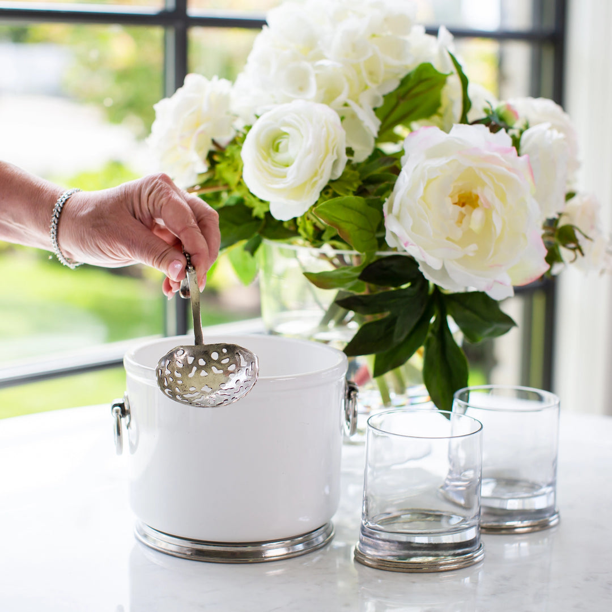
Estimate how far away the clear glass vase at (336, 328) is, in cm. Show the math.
Edges: (267, 240), (378, 410)
True span: about 17.2 cm
Span in pixels = sqrt((378 - 267)^2 + (410 - 240)^2) = 203 px
Focal length: about 1380 px
Depth = focal length * true span / span in pixels = 1380 * 17.2 / 203 = 116.9 cm
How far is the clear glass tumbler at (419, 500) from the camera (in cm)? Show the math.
Edges: (420, 408), (420, 572)
True span: about 11.3 cm
Span in pixels = 572 - 408 = 164 px
Depth = focal length * true span / span in pixels = 1380 * 11.3 / 164 = 95.1 cm
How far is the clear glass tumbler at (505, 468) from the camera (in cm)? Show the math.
Edges: (505, 385), (505, 533)
True span: about 11.1 cm
Span in pixels = 533 - 385 = 148 px
Depth = focal length * true span / span in pixels = 1380 * 11.1 / 148 = 103.5 cm
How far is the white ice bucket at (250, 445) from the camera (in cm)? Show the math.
Edges: (112, 415), (355, 415)
True span: about 16.7 cm
Span in pixels = 355 - 112 = 243 px
Depth = focal length * true span / span in pixels = 1380 * 16.7 / 243 = 94.8 cm
